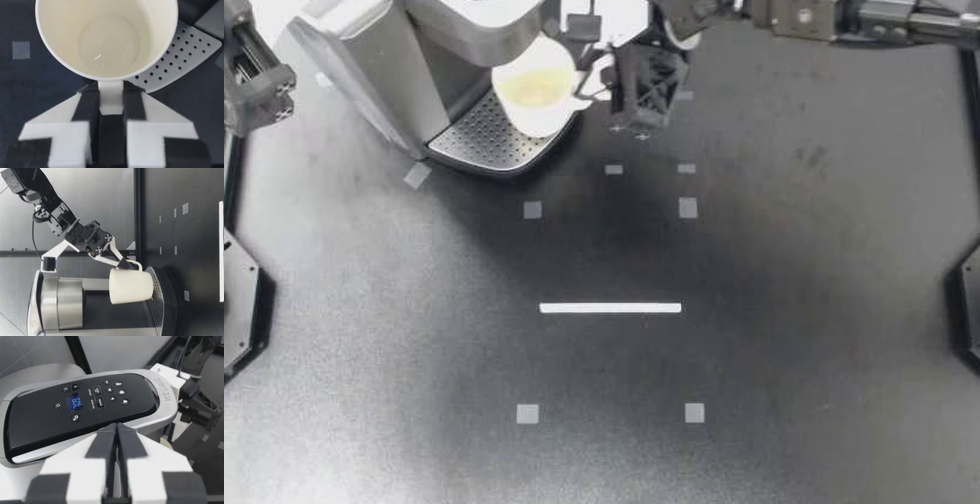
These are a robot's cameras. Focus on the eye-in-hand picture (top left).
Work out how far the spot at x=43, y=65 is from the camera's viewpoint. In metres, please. I'd say 0.257 metres.
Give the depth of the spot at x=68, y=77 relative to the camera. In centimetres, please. 25.7 centimetres.
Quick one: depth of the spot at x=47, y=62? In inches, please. About 10.1 inches.
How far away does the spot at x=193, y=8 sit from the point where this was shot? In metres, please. Its depth is about 0.207 metres.
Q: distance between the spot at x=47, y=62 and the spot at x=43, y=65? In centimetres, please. Roughly 0.6 centimetres in a straight line.
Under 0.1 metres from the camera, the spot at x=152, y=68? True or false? false
